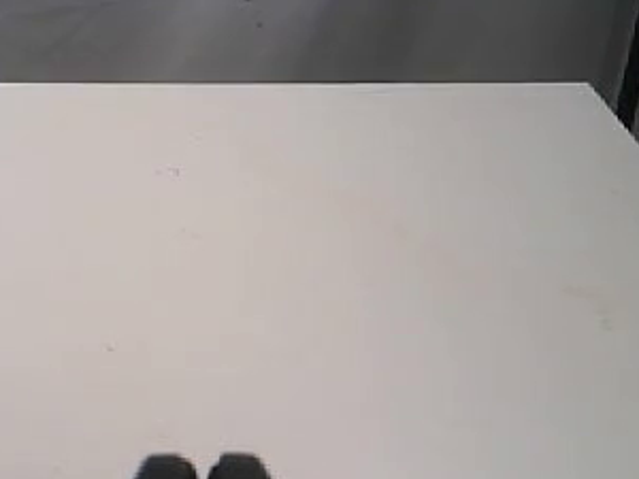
Which is the far one, the point at <203, 52> or the point at <522, 222>?
1. the point at <522, 222>
2. the point at <203, 52>
2. the point at <203, 52>
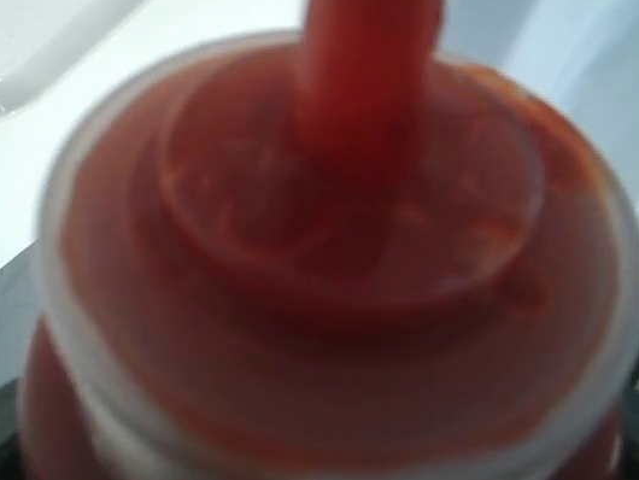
Which is the far one, the point at <13, 202> or the point at <498, 25>?
1. the point at <13, 202>
2. the point at <498, 25>
2. the point at <498, 25>
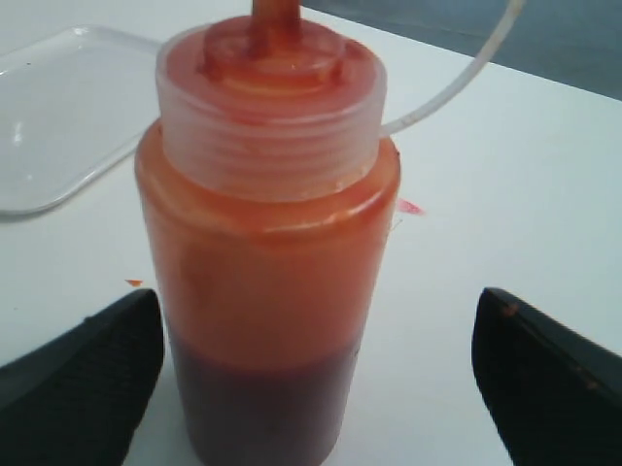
Which is the far one, the point at <530, 295> or the point at <499, 211>?
1. the point at <499, 211>
2. the point at <530, 295>
1. the point at <499, 211>
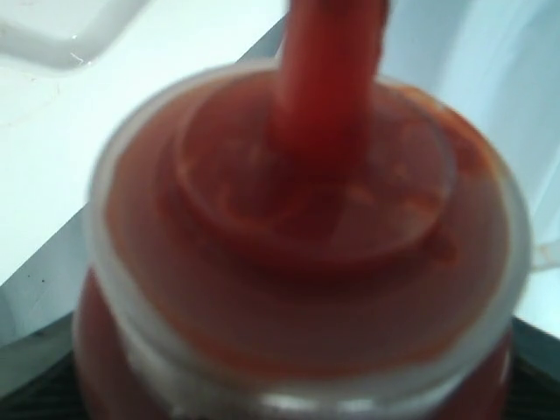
Which is the far one, the point at <70, 127> or the point at <495, 118>?
1. the point at <70, 127>
2. the point at <495, 118>
2. the point at <495, 118>
